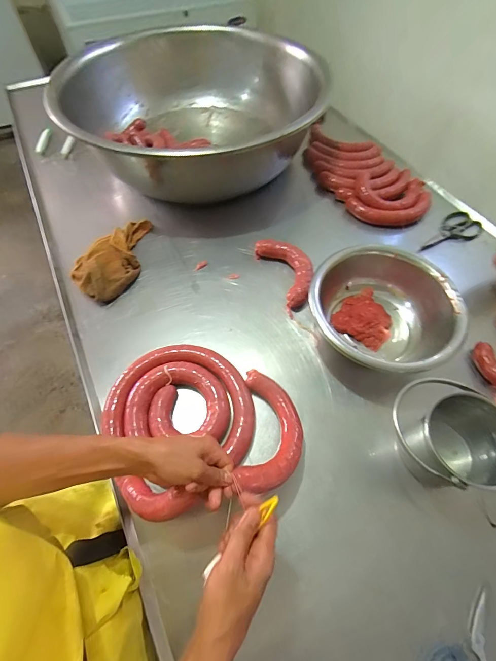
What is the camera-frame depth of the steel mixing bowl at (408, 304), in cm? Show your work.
Opposite edges: (309, 308), (466, 308)
True span across the view: about 32.7 cm
Span in pixels = 466 - 309 = 157 px
Focal length: about 310 px
Depth = focal length * true span / span in pixels = 310 * 32.7 / 157 = 64.6 cm
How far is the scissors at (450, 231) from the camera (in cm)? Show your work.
Opposite edges: (421, 246), (482, 231)
True span across the view: about 16.8 cm
Span in pixels = sqrt((482 - 421)^2 + (246 - 231)^2) = 63 px
Depth = focal length * true span / span in pixels = 310 * 16.8 / 63 = 82.7 cm
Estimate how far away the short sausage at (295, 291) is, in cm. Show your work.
Opposite edges: (260, 240), (299, 309)
True span across the view: about 19.2 cm
Span in pixels = sqrt((299 - 260)^2 + (309 - 240)^2) = 79 px
Depth = focal length * true span / span in pixels = 310 * 19.2 / 79 = 75.3 cm
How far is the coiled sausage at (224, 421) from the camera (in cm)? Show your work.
Opposite edges: (103, 432), (303, 432)
True span across the view: about 34.4 cm
Span in pixels = 303 - 103 = 200 px
Depth = focal length * true span / span in pixels = 310 * 34.4 / 200 = 53.3 cm
